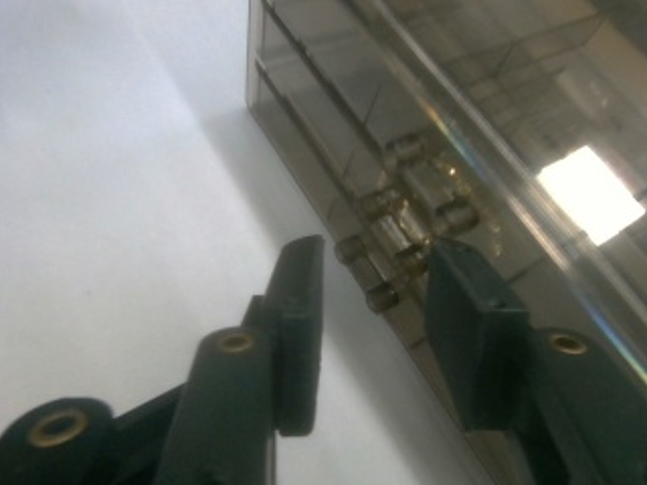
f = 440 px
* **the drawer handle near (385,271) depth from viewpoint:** 0.184 m
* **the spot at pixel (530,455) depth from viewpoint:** 0.066 m
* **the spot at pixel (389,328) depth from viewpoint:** 0.200 m
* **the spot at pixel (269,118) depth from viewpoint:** 0.222 m
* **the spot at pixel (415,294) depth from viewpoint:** 0.172 m
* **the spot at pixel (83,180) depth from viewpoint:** 0.206 m
